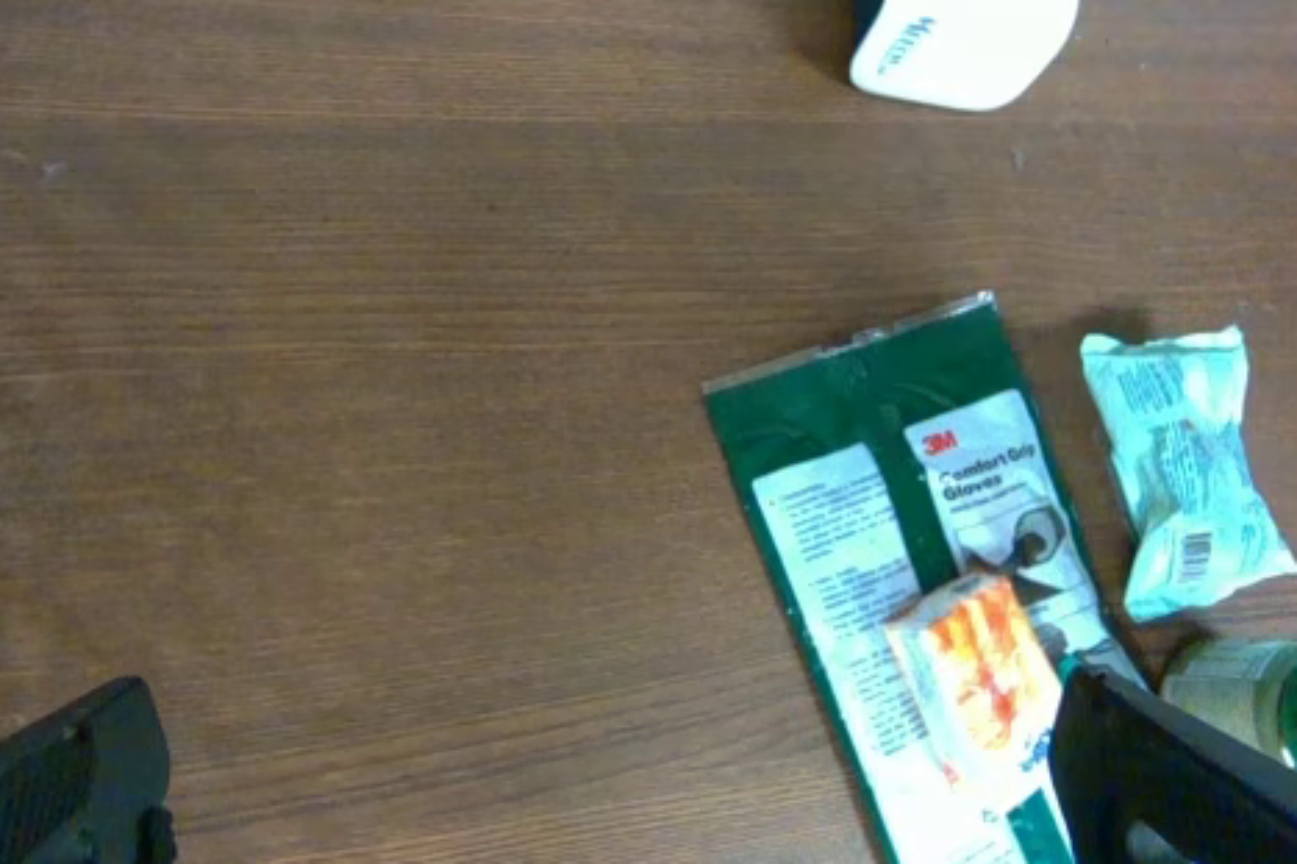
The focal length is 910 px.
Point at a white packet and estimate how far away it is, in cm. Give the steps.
Pixel: (1170, 381)
Opposite edges: (1153, 342), (1216, 602)
Span in the image = sqrt((1216 - 1153)**2 + (602 - 342)**2) = 268 px
Physical span ~ 11.4 cm
Depth = focal length * physical span / span in the image = 910 * 11.4 / 268 = 38.7 cm
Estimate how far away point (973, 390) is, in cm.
39.3
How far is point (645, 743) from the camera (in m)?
0.341
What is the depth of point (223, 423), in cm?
33.6
